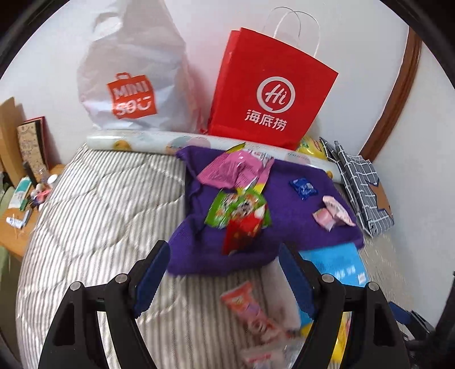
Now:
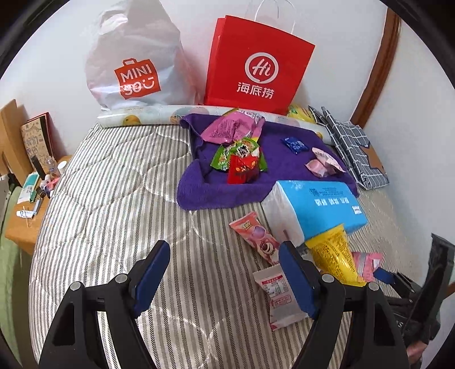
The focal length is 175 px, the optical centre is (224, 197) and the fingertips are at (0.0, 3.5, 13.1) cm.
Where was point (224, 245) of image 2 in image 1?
[213, 320]
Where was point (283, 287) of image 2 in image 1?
[270, 366]
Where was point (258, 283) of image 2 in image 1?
[246, 361]
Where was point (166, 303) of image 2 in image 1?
out of view
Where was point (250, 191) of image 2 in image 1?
[247, 263]
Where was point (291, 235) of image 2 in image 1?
[287, 316]
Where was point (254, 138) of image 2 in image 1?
[259, 186]
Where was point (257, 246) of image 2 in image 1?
[249, 323]
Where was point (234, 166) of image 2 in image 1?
[232, 232]
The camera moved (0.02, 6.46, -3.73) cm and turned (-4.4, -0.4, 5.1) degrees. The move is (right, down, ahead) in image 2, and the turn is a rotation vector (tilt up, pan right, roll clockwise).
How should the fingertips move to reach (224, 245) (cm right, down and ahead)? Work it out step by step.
Same point in image 1: (213, 320)
Lens distortion: too large to triangulate
Depth ≈ 20.7 cm
Right of the camera ≈ 0.0 cm
Down from the camera ≈ 5.9 cm
From the fingertips = (right, down, depth) - fingertips = (0.0, 5.9, 20.7) - (0.0, 3.5, 13.1) = (0.0, 2.4, 7.6) cm
Between the fingers? no
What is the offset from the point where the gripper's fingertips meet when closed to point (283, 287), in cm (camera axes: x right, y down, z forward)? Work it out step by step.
Same point in image 1: (270, 366)
Lens distortion: too large to triangulate
Depth ≈ 16.0 cm
Right of the camera ≈ 6.2 cm
Down from the camera ≈ 9.5 cm
From the fingertips = (right, down, depth) - fingertips = (6.2, 9.5, 16.0) - (0.0, 3.5, 13.1) = (6.2, 6.0, 2.9) cm
Between the fingers? no
